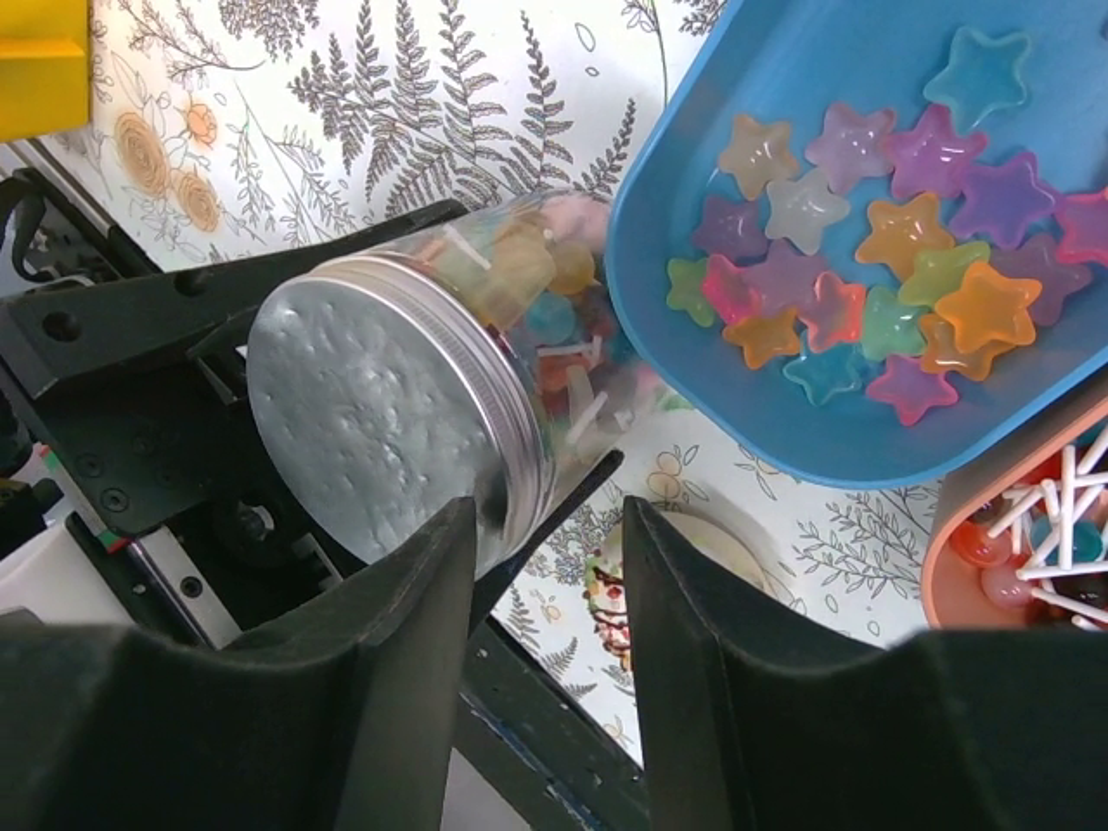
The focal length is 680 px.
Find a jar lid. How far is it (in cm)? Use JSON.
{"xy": [390, 407], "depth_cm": 15.4}
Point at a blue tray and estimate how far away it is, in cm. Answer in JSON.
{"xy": [779, 59], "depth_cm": 16.5}
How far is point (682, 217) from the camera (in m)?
0.193
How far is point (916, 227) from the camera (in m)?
0.166
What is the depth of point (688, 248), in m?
0.198
